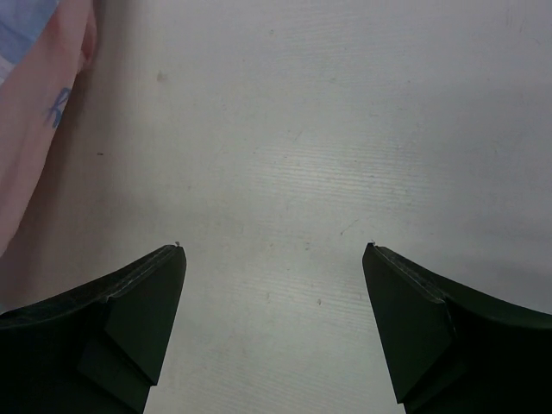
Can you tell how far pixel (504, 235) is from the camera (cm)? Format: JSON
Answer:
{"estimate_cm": 25.6}
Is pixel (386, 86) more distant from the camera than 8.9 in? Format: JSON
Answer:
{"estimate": true}
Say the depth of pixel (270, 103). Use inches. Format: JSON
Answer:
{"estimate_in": 12.9}
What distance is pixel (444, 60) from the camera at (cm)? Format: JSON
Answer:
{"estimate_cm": 27.0}
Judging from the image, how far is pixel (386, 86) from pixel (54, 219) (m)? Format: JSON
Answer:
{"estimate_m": 0.442}
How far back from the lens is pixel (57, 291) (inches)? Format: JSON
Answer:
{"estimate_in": 17.7}
